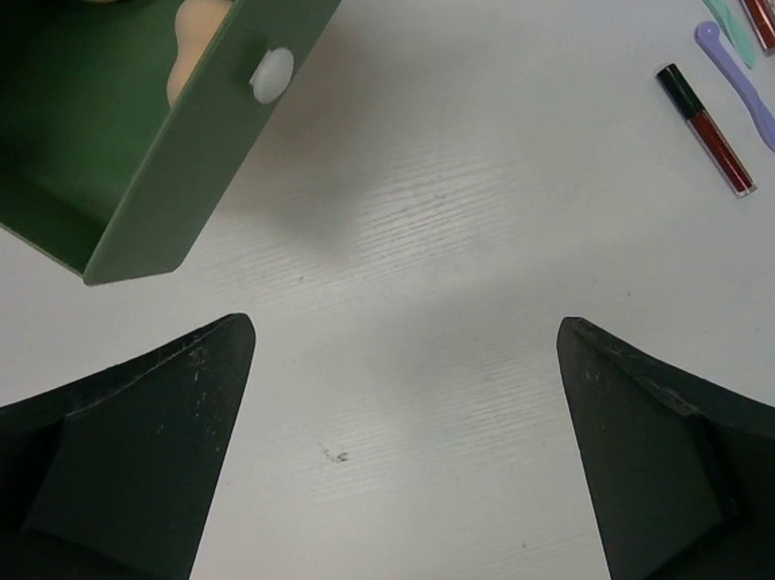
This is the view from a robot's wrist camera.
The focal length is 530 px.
Question: Down or up: in the picture, where is the green drawer at <114, 177> compared with the white knob?
Answer: down

Question: In the photo, is the green drawer at <114, 177> right or left of the white knob?
Answer: left

Question: Is the white knob skinnier than 3 cm? (Y/N)
Answer: Y

